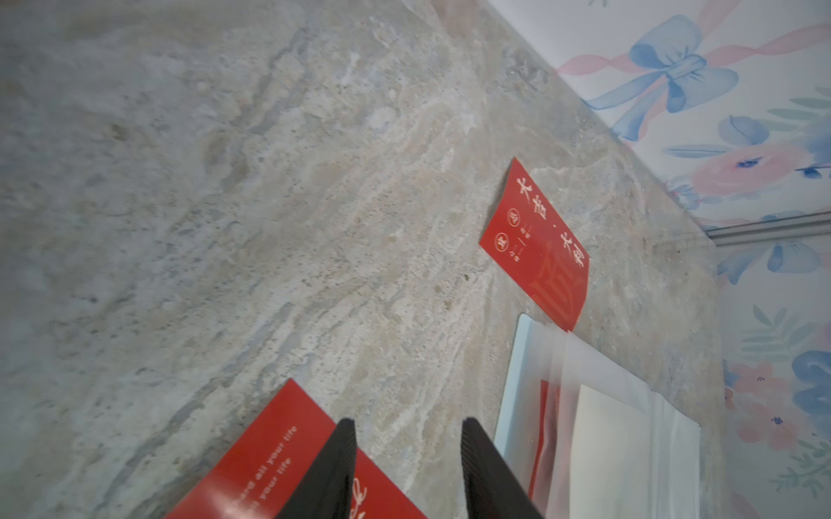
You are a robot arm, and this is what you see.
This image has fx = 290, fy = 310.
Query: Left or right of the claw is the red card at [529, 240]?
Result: Relative to my fingers, the red card at [529, 240] is on my right.
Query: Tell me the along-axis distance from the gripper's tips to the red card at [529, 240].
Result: Only counting the approach direction, the red card at [529, 240] is forward of the fingertip plane by 6.6 inches.
